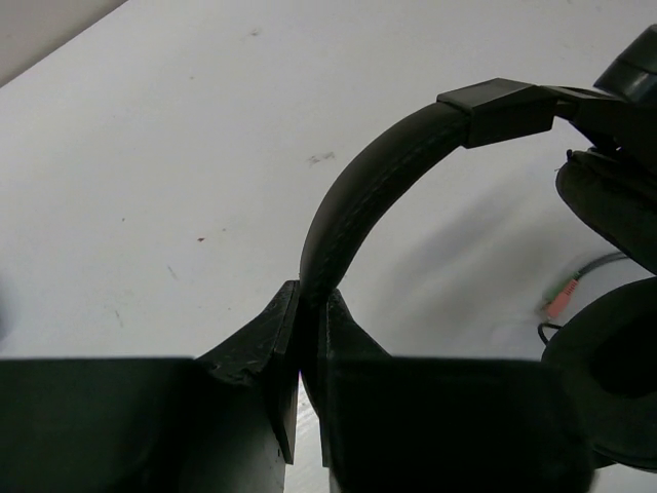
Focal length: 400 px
What's the range from the camera to the spot at x=234, y=317 (mm)? Tell me briefly.
=> Around 355 millimetres.
In this photo, does the spot at x=6, y=203 lie less than 250 millimetres from the point the shot was taken from?
=> no
Okay, the spot at x=159, y=285 versus the spot at x=334, y=289: which one's closer to the camera? Tell me briefly.
=> The spot at x=334, y=289, it seems.
Tell me how far into the scene the spot at x=630, y=309 sits, measured from the camera. Give it in mm. Tell me briefly.
=> I'd estimate 168 millimetres.
The spot at x=78, y=302 — depth (mm)? Tell me briefly.
=> It's roughly 378 millimetres from the lens.
Determine the distance from the spot at x=234, y=317 to the spot at x=630, y=309. Give it in mm. Tell me briefly.
=> approx 283 millimetres
What is the depth value of the spot at x=197, y=268 (mm)? Tell me briefly.
=> 370 millimetres.
Estimate the true distance between the spot at x=6, y=203 and the spot at x=197, y=268. Give it in mm. Tell me briefly.
=> I get 230 millimetres.
